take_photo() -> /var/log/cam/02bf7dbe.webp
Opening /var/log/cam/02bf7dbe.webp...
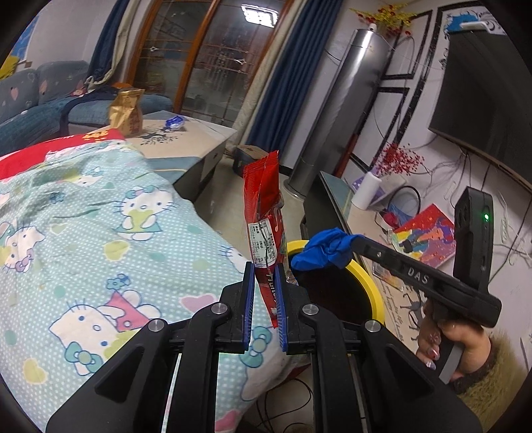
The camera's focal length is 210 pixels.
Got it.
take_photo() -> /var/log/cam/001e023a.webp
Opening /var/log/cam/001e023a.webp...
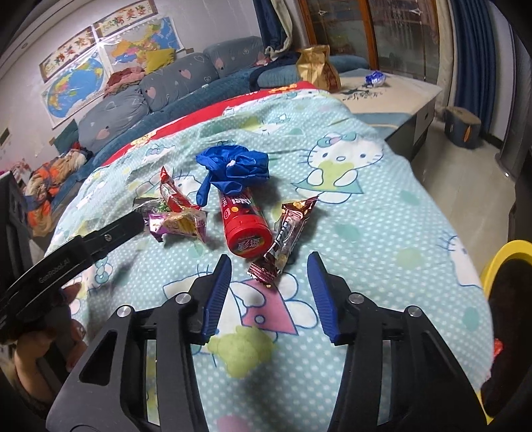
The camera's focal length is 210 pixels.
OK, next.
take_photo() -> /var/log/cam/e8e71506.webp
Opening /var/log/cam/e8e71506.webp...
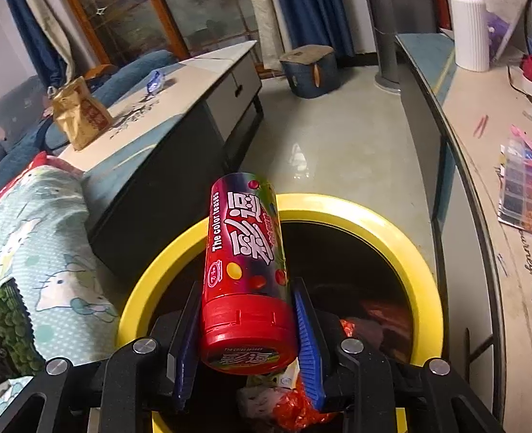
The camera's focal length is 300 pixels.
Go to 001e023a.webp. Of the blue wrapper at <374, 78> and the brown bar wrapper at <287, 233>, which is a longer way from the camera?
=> Out of the blue wrapper at <374, 78> and the brown bar wrapper at <287, 233>, the one further from the camera is the blue wrapper.
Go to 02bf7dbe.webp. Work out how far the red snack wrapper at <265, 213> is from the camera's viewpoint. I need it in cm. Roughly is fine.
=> The z-distance from the camera to the red snack wrapper at <265, 213> is 11 centimeters.
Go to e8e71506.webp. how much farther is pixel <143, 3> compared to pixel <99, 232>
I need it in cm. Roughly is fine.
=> Subtracting the depth of pixel <99, 232> from that of pixel <143, 3> gives 126 centimeters.
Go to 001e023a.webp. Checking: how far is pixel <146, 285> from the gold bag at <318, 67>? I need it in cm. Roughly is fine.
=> Going straight from pixel <146, 285> to the gold bag at <318, 67> covers 98 centimeters.
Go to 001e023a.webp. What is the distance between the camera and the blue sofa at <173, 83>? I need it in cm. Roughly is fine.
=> The picture puts the blue sofa at <173, 83> at a depth of 190 centimeters.
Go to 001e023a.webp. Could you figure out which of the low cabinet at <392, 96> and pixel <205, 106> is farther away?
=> Of the low cabinet at <392, 96> and pixel <205, 106>, the one sitting further away is pixel <205, 106>.
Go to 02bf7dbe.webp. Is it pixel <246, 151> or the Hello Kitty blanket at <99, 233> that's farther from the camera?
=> Comparing pixel <246, 151> with the Hello Kitty blanket at <99, 233>, the object at greater depth is pixel <246, 151>.
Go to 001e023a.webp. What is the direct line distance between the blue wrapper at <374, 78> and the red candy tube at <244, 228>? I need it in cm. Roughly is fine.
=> The actual distance between the blue wrapper at <374, 78> and the red candy tube at <244, 228> is close to 114 centimeters.
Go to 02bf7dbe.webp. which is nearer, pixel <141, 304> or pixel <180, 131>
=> Checking pixel <141, 304> against pixel <180, 131>, the one with less depth is pixel <141, 304>.
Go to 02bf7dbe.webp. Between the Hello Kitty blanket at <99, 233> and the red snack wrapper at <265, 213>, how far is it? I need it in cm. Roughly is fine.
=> As the crow flies, the red snack wrapper at <265, 213> to the Hello Kitty blanket at <99, 233> is 23 centimeters.
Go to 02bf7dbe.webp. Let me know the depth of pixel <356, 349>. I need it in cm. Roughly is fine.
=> Pixel <356, 349> sits 6 centimeters from the camera.
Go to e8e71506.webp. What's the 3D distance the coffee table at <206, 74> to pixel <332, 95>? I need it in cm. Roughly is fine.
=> The distance of the coffee table at <206, 74> from pixel <332, 95> is about 77 centimeters.
